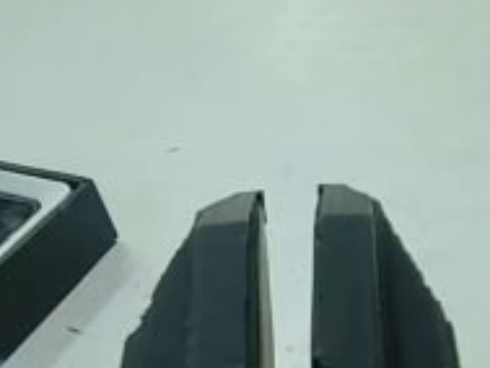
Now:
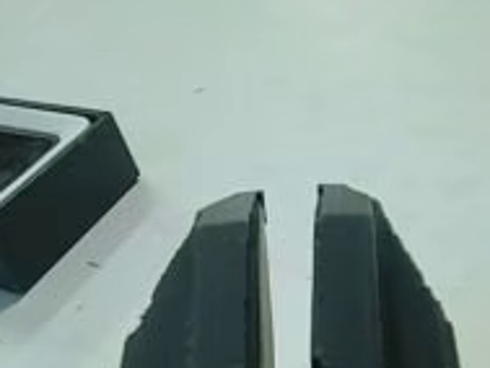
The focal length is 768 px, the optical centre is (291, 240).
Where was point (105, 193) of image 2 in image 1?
[84, 256]
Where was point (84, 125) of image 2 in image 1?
[65, 192]
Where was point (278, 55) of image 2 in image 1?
[250, 115]
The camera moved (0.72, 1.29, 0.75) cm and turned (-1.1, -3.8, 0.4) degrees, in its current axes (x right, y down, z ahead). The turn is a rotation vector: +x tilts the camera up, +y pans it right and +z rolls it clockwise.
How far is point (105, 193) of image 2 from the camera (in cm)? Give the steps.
In image 1: (84, 256)
Lens distortion: small
Without the rotation = (84, 256) rotated by (1.1, 3.8, -0.4) degrees = (138, 242)
Parallax in y = 242 - 193 = 49 px
Pixels from centre = 242 - 240 = 2 px
Depth = (focal length × move down - pixels from centre × move ahead) / parallax = (768 × 1.29 - 2 × 0.75) / 49 = (990.72 - 1.5) / 49 = 989.22 / 49 = 20.2 cm
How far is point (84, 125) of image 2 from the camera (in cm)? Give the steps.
In image 1: (65, 192)
Lens distortion: small
Without the rotation = (65, 192) rotated by (1.1, 3.8, -0.4) degrees = (119, 179)
Parallax in y = 179 - 125 = 54 px
Pixels from centre = 179 - 240 = -61 px
Depth = (focal length × move down - pixels from centre × move ahead) / parallax = (768 × 1.29 - (-61) × 0.75) / 54 = (990.72 - (-45.75)) / 54 = 1036.47 / 54 = 19.2 cm
